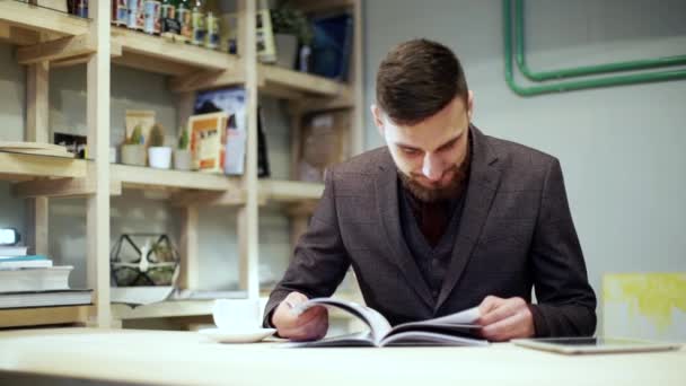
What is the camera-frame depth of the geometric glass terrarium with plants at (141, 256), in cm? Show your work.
Opposite edges: (110, 259), (180, 259)
Physical span across the line of sight ≈ 22.9 cm
Span in pixels = 180 − 110 = 70 px
Focal length ≈ 890 px
Depth = focal length × physical span / span in pixels = 890 × 22.9 / 70 = 291.2 cm
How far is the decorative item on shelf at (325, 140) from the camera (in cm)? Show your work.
Opposite edges: (320, 111), (320, 182)
Physical span across the line of sight ≈ 29.4 cm
Span in pixels = 182 − 111 = 71 px
Depth = focal length × physical span / span in pixels = 890 × 29.4 / 71 = 368.5 cm
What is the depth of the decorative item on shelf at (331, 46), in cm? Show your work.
Opposite edges: (334, 15), (330, 78)
Physical span across the line of sight ≈ 26.1 cm
Span in pixels = √((334 − 330)² + (78 − 15)²) = 63 px
Depth = focal length × physical span / span in pixels = 890 × 26.1 / 63 = 368.7 cm
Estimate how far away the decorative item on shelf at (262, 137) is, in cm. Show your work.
Opposite edges: (260, 107), (264, 178)
Physical span across the line of sight ≈ 26.3 cm
Span in pixels = √((264 − 260)² + (178 − 107)²) = 71 px
Depth = focal length × physical span / span in pixels = 890 × 26.3 / 71 = 329.7 cm
